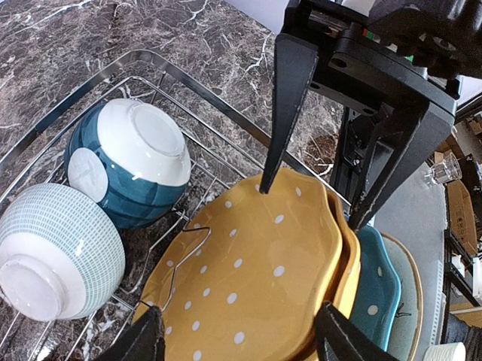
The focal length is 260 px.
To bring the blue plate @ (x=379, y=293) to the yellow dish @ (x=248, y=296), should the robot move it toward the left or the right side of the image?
Left
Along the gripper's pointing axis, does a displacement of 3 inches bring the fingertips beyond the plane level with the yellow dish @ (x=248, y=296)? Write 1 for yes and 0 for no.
1
